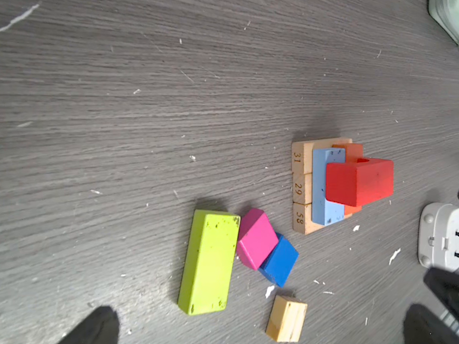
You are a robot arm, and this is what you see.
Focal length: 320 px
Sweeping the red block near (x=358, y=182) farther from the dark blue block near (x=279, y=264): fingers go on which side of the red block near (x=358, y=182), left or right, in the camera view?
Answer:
Left
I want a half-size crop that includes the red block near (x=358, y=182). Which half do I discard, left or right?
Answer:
Left
